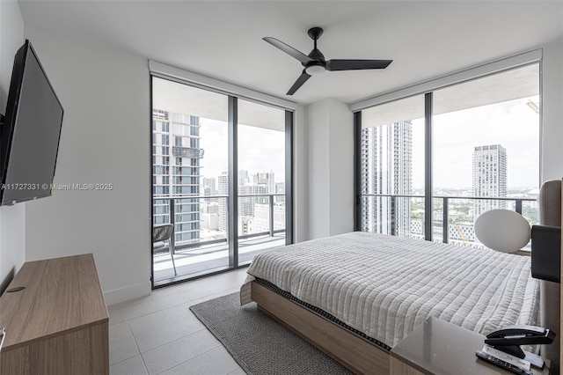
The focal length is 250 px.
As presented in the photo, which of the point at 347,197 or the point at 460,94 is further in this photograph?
the point at 347,197

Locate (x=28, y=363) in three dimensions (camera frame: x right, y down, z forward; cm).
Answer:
(-89, 62, 88)

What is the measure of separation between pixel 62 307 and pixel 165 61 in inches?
106

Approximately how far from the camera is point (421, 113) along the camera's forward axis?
12.6 ft

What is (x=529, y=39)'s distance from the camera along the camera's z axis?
2.50 m

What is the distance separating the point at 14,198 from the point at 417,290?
7.21 feet

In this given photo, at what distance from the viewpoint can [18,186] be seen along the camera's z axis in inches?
48.6

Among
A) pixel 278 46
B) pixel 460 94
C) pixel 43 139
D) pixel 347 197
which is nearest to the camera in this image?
pixel 43 139

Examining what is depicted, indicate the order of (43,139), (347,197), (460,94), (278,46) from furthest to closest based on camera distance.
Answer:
1. (347,197)
2. (460,94)
3. (278,46)
4. (43,139)

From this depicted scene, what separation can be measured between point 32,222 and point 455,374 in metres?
3.12

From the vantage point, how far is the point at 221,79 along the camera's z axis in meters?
3.39

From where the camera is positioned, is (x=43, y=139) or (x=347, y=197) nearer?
(x=43, y=139)

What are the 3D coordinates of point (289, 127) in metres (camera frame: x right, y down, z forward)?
(0.15, -1.09, 4.53)

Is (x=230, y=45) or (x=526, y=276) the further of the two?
(x=230, y=45)

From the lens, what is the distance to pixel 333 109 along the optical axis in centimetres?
428

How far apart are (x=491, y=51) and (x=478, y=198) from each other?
1.82 metres

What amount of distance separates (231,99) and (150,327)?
2953 mm

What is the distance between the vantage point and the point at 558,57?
100 inches

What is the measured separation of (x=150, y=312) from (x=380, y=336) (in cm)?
213

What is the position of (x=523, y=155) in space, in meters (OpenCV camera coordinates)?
(2.86, -0.38, 2.96)

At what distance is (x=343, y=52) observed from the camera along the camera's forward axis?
2.71 metres

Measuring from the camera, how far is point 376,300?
1445 mm

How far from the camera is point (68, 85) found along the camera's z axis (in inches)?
94.4
